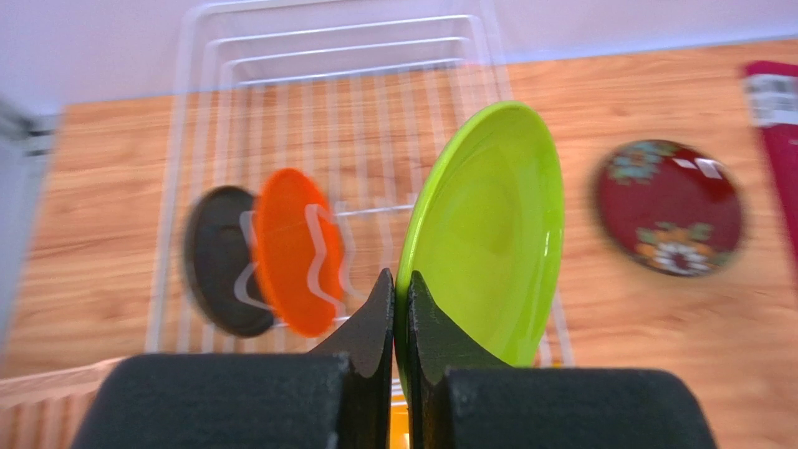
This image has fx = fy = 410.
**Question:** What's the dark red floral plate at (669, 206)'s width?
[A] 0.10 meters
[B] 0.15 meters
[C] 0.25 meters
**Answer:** [B] 0.15 meters

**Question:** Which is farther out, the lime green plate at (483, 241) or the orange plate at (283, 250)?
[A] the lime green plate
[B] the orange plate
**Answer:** [B] the orange plate

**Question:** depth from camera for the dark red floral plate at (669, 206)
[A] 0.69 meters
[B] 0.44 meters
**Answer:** [B] 0.44 meters

